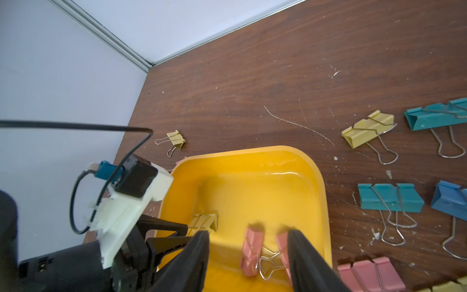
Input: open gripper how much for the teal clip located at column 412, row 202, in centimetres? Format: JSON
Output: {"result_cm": 3}
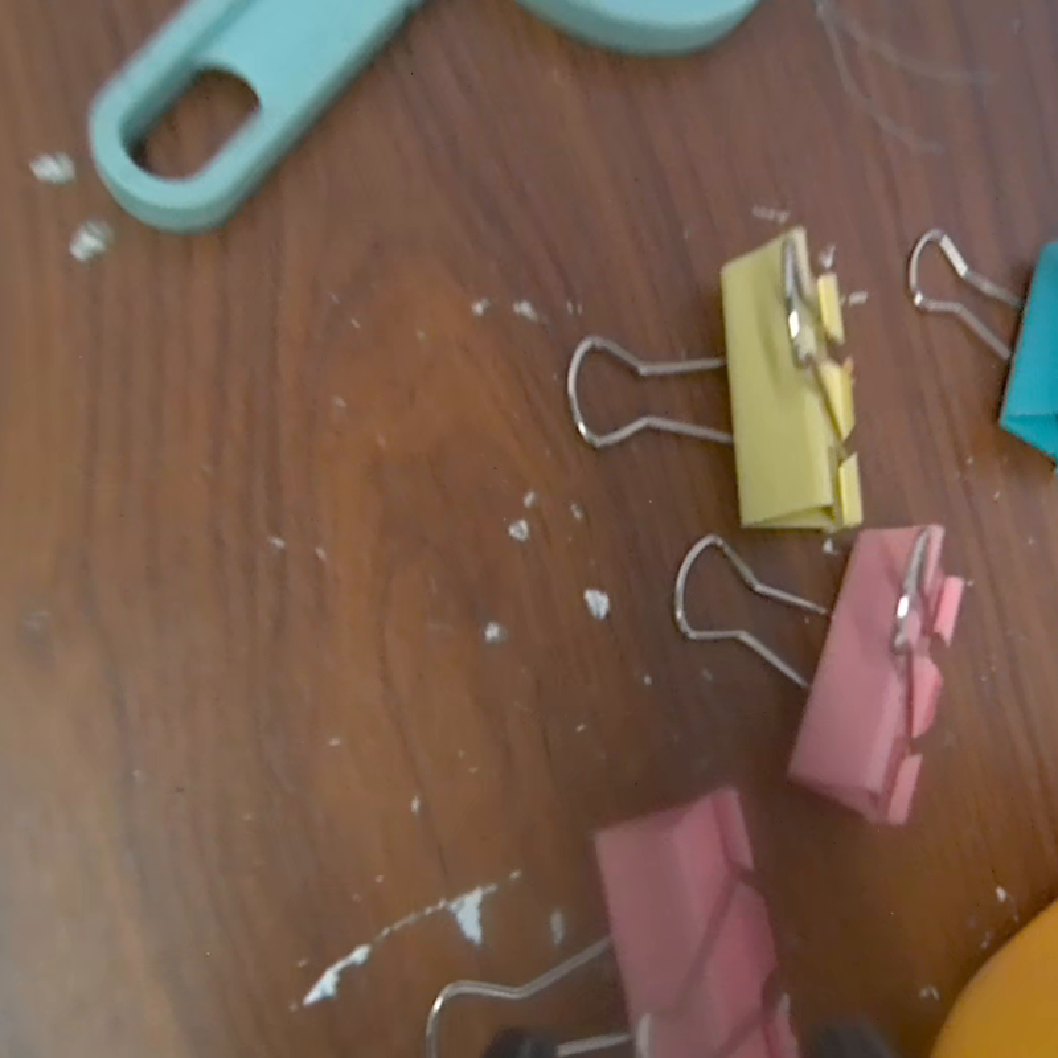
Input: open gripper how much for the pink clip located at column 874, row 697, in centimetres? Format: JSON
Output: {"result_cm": 3}
